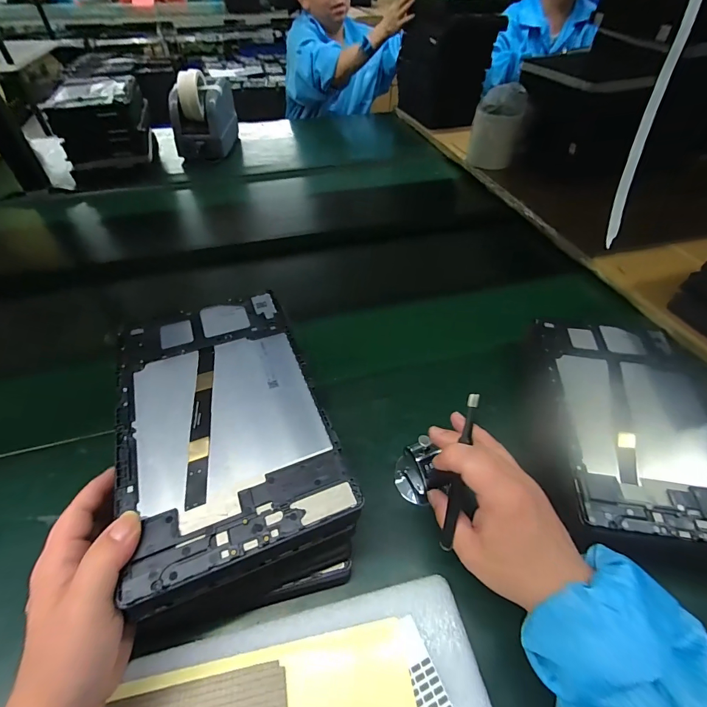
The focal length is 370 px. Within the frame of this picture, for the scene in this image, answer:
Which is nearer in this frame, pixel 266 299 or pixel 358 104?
pixel 266 299

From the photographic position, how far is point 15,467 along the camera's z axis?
0.367 meters

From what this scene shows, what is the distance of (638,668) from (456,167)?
934mm

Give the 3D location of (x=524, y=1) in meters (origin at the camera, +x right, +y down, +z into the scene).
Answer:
(0.506, -1.040, 1.107)

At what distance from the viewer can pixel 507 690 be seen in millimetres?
263

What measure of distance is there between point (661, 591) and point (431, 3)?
112.2 centimetres

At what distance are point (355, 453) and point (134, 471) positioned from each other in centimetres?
19.6

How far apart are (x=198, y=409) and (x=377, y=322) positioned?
321mm

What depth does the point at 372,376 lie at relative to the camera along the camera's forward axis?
0.453m

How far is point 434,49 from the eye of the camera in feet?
2.856

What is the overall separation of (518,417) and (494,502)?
6.92 inches

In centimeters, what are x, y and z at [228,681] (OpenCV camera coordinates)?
(-8.6, 22.5, 25.7)

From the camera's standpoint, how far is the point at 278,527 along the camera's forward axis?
23.6cm

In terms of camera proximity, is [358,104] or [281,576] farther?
[358,104]

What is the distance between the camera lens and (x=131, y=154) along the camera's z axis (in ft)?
2.704

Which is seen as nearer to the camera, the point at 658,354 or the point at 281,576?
the point at 281,576

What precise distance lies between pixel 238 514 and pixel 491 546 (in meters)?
0.176

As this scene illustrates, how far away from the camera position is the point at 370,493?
0.358 meters

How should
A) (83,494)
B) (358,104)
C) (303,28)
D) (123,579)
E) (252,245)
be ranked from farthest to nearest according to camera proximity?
(358,104) → (303,28) → (252,245) → (83,494) → (123,579)

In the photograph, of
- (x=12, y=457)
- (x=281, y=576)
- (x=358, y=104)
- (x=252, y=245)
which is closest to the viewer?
(x=281, y=576)

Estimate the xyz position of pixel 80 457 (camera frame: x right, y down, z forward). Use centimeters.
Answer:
(-27.8, 10.6, 38.1)

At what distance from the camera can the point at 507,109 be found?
0.751 m

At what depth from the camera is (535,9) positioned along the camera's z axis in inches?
43.47
